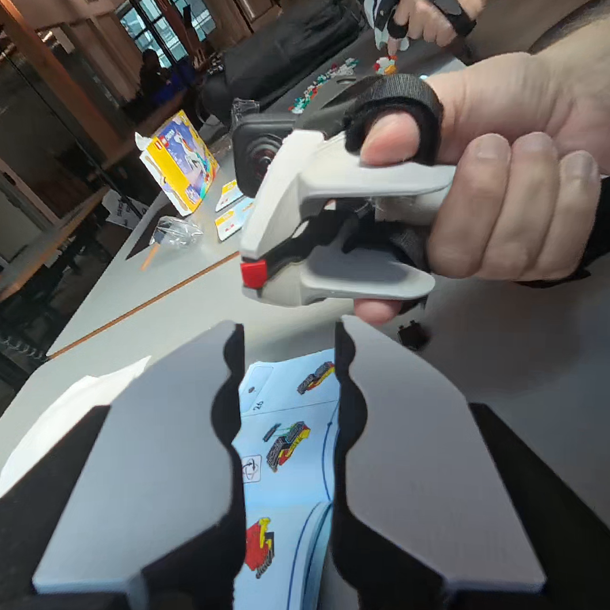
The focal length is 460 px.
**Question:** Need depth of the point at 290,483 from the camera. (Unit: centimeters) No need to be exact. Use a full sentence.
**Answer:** The point at 290,483 has a depth from the camera of 25 centimeters.

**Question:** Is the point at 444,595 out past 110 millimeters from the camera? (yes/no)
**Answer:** no

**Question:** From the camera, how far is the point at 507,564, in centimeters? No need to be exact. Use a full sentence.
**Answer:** The point at 507,564 is at a depth of 6 centimeters.

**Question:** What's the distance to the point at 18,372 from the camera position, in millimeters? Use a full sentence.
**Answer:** The point at 18,372 appears at a camera distance of 2309 millimeters.

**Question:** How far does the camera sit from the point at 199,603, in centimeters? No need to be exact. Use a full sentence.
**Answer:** Along the camera's viewing axis, the point at 199,603 is 7 centimeters out.

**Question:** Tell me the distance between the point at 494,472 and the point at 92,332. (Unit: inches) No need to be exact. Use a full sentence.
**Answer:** Measured in 3D, the distance from the point at 494,472 to the point at 92,332 is 29 inches.

